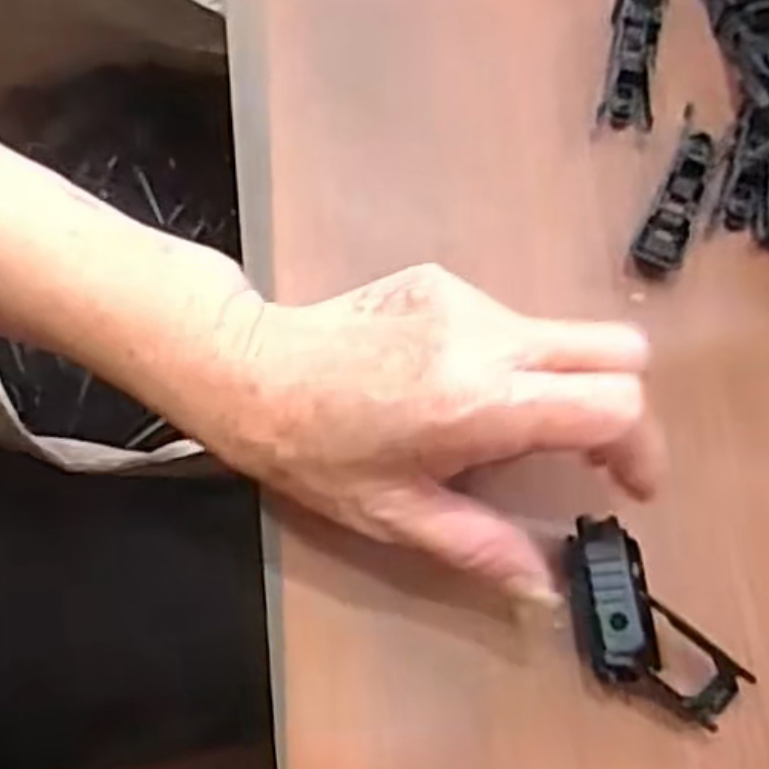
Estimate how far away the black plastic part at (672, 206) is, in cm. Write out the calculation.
Edges: (706, 131), (644, 280)
Actual size ~ 5.9 cm
Apparent size = sqrt((706 - 644)**2 + (280 - 131)**2) = 161 px
Focal length ~ 1020 px
Depth = focal length * actual size / apparent size = 1020 * 5.9 / 161 = 37.4 cm
